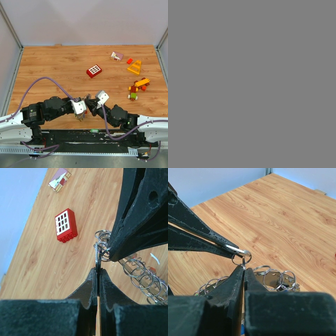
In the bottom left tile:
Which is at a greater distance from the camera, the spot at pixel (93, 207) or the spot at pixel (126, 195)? the spot at pixel (93, 207)
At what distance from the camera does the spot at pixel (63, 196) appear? approx. 0.599 m
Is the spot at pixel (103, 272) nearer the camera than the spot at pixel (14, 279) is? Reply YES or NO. YES
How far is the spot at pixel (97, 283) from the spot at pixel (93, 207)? approx. 0.416 m
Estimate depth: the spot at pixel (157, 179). approx. 0.070 m
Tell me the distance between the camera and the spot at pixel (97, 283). approx. 0.108 m
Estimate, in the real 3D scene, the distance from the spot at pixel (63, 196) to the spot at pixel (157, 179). approx. 0.570 m
